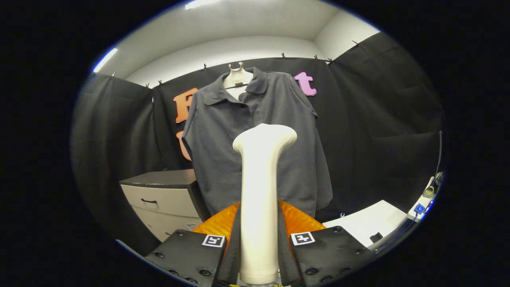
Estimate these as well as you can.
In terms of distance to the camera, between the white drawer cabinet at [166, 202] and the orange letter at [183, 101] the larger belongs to the orange letter.
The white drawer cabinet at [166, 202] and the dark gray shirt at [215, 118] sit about 44.0 cm from each other.
